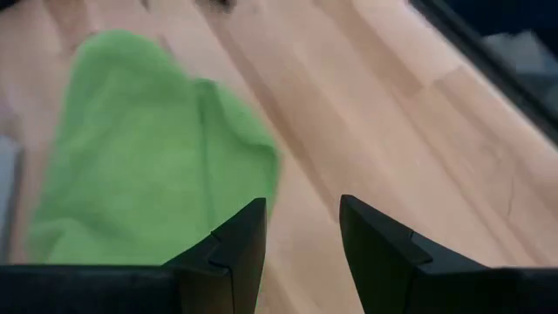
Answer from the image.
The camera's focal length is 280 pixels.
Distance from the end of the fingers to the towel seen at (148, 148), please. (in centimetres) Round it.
15
